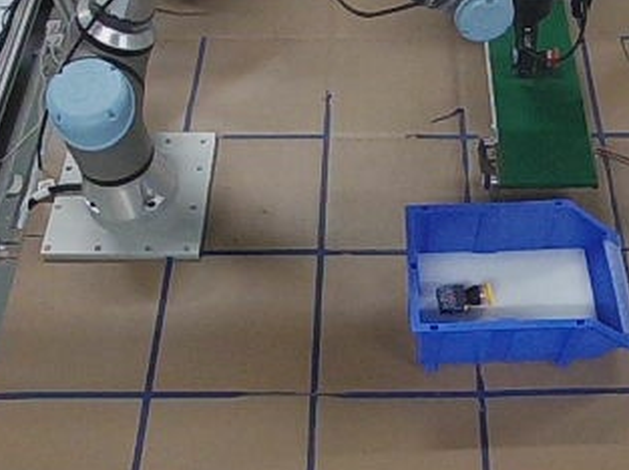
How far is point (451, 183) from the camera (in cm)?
124.7
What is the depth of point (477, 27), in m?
0.94
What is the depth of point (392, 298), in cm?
113.7
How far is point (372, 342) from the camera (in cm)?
110.2
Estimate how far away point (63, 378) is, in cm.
107.3
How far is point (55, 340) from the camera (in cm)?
110.5
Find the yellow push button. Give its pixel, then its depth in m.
(451, 298), 1.073 m
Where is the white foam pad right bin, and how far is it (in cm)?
(529, 286), 111.2 cm
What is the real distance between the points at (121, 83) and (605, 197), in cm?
76.8
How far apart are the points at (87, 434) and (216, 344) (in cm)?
21.5
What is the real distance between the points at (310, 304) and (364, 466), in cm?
26.7
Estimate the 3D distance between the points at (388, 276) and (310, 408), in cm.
24.3
